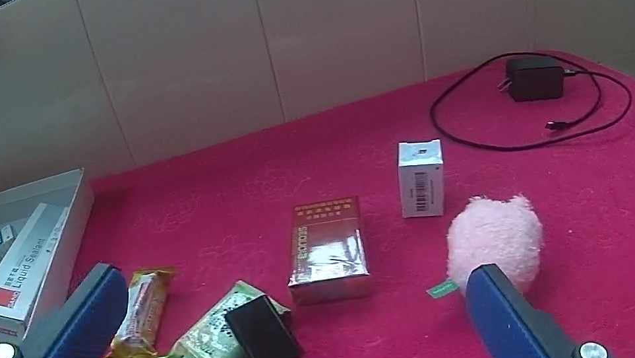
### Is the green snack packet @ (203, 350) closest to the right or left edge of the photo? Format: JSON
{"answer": "left"}

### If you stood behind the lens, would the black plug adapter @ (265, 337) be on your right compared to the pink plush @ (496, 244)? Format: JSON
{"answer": "no"}

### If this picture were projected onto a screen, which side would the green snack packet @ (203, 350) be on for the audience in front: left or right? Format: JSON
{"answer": "left"}

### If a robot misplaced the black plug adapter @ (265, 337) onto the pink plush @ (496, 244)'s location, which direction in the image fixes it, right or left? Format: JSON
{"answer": "left"}

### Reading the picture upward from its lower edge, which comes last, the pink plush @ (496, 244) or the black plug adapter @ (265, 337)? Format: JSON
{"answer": "the pink plush"}

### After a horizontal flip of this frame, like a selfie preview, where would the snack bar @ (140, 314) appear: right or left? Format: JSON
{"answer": "right"}

